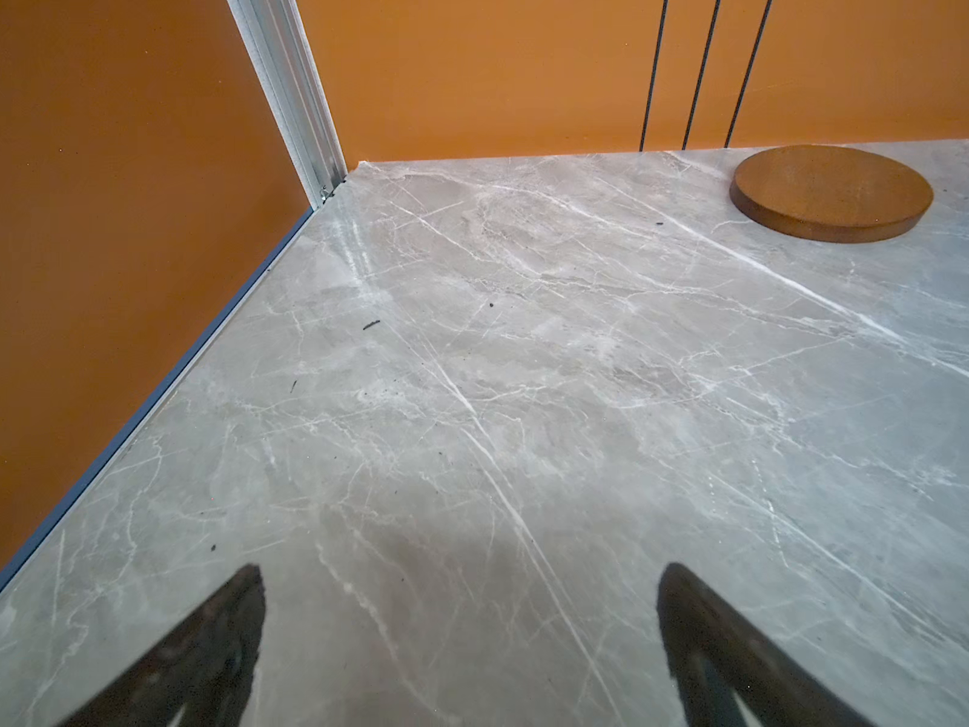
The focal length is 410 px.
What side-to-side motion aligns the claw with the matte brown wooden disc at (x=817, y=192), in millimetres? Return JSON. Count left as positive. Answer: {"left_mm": -243}
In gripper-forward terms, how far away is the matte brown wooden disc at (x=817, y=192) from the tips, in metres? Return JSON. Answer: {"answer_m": 0.226}
